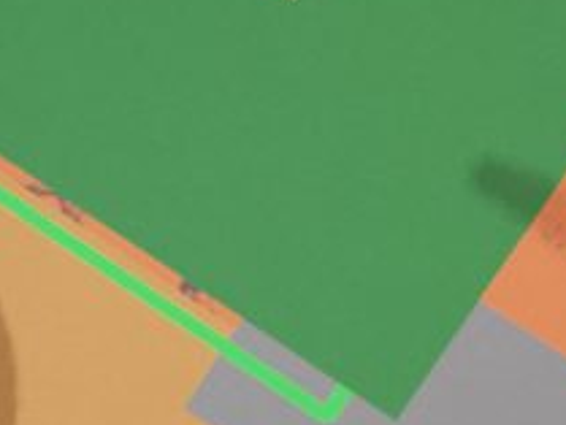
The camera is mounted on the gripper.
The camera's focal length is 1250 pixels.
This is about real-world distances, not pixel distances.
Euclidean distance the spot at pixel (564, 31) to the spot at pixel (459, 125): 2.7 centimeters
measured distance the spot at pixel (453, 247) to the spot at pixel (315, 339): 3.4 centimeters
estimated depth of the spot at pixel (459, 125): 25.7 centimeters
